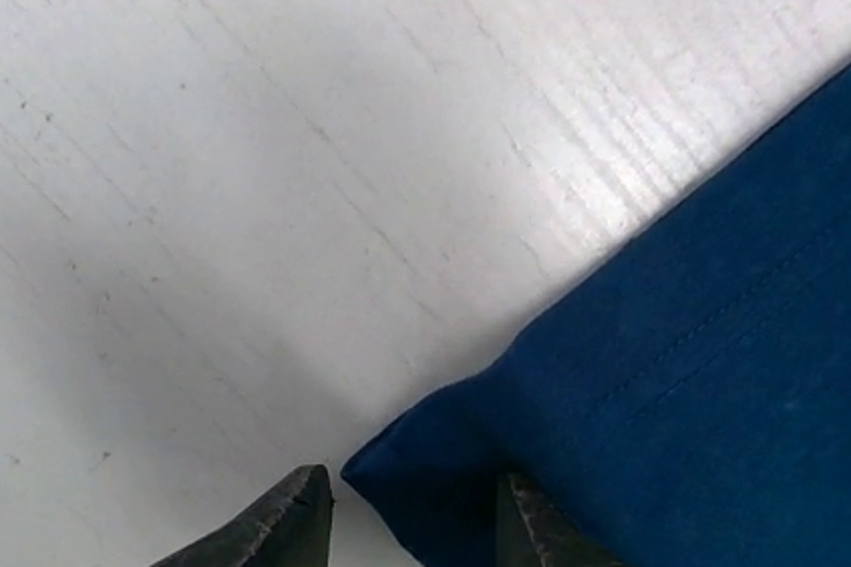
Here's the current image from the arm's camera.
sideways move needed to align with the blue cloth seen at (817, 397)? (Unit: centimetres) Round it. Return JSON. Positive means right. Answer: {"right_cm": 7}
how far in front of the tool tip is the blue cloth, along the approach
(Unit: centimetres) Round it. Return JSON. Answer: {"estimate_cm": 1}
